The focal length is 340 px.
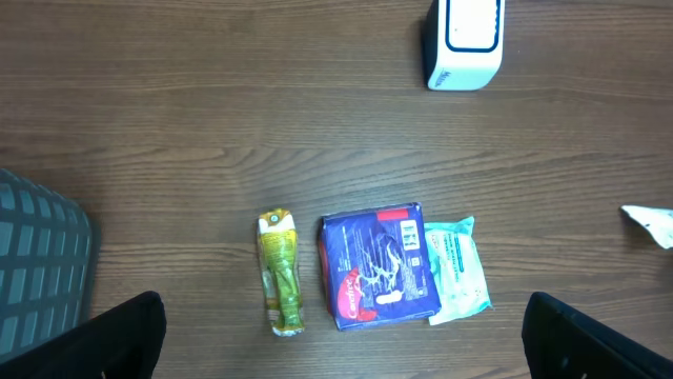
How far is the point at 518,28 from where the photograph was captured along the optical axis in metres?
0.528

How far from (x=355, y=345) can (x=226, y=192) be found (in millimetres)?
250

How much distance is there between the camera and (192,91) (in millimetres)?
458

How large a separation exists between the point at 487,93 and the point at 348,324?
1.248ft

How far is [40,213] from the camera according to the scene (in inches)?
11.82

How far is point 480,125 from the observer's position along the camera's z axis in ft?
1.609

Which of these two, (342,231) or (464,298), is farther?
(464,298)

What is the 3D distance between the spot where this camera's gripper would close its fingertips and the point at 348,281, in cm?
28.6

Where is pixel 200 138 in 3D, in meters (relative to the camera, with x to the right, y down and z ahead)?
(-0.182, -0.068, 0.447)

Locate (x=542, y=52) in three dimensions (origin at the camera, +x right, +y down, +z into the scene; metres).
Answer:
(0.315, -0.215, 0.525)

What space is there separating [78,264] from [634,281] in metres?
0.699

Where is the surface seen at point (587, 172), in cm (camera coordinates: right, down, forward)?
(36.3, -2.7, 49.3)

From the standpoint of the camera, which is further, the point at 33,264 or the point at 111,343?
the point at 33,264

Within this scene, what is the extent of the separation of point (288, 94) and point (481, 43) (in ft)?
0.858

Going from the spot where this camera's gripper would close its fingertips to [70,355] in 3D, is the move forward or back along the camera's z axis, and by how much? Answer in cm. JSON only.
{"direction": "back", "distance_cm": 3.0}

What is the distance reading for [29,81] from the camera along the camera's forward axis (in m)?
0.439

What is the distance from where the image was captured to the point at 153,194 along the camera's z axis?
427 millimetres

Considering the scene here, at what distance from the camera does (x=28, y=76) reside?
0.441 m

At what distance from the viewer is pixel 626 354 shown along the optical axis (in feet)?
0.201

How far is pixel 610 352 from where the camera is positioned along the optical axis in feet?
0.208

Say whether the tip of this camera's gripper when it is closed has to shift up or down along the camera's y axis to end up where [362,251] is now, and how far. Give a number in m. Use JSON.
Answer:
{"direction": "down", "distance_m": 0.034}

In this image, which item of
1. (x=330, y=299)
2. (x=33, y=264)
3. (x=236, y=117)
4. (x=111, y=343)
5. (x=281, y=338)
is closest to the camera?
(x=111, y=343)

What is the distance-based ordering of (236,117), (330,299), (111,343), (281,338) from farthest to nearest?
(236,117) > (281,338) > (330,299) > (111,343)

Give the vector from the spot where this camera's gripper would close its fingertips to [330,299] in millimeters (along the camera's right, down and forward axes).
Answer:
(-8, 86, 282)

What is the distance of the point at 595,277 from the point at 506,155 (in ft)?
0.672

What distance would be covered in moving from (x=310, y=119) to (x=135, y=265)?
0.286 metres

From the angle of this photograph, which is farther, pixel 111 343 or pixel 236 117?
pixel 236 117
